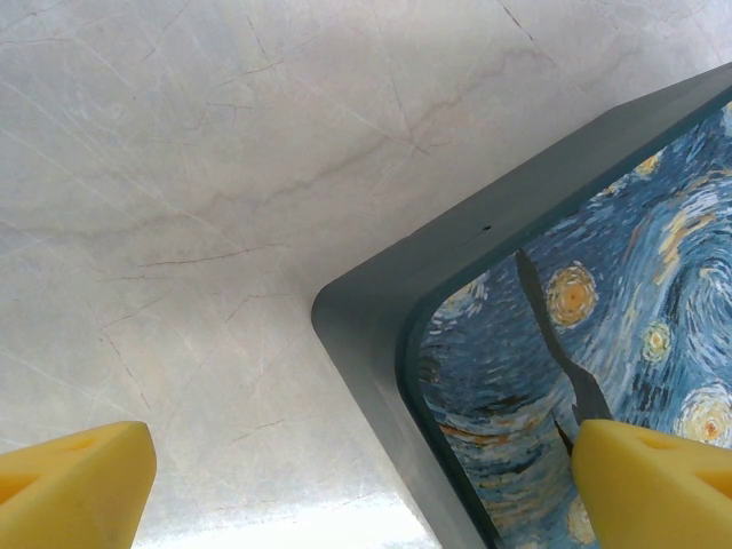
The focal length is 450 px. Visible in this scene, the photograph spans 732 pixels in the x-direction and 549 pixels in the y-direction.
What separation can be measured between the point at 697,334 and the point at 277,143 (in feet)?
0.41

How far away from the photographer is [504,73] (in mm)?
174

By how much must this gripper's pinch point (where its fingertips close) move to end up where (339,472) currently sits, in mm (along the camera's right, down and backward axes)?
(-8, 32, -61)

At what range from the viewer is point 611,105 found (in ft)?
0.64

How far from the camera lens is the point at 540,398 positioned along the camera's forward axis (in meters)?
0.09

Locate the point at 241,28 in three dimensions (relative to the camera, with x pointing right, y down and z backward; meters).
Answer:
(-0.037, -0.078, -0.139)

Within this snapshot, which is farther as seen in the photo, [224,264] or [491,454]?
[224,264]

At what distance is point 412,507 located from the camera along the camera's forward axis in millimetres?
164

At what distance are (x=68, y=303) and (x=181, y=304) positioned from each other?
0.03 m

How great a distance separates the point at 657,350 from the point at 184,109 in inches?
5.53

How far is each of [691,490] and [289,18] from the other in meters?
0.16

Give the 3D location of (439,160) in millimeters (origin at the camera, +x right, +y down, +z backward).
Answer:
(29, -42, -164)

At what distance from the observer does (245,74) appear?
140 millimetres

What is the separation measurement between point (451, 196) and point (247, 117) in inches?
3.01

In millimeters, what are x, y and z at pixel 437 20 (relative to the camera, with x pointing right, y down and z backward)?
(29, -94, -163)

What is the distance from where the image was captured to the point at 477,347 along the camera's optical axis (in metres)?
0.08

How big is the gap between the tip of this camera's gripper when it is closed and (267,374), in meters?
0.06

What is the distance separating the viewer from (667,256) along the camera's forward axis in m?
0.10

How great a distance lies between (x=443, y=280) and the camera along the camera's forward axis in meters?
0.08

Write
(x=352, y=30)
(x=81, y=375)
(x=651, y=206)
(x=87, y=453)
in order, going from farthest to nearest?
(x=352, y=30), (x=81, y=375), (x=651, y=206), (x=87, y=453)

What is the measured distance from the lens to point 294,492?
148 millimetres

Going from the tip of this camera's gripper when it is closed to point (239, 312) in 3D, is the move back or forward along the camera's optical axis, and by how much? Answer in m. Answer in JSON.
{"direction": "forward", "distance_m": 0.048}

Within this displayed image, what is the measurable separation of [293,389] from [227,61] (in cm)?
10.6

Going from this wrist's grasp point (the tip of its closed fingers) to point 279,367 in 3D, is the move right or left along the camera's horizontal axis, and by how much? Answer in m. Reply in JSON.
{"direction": "left", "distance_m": 0.027}

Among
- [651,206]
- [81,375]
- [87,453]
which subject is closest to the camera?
[87,453]

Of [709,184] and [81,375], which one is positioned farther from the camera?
[81,375]

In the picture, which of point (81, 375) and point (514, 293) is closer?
point (514, 293)
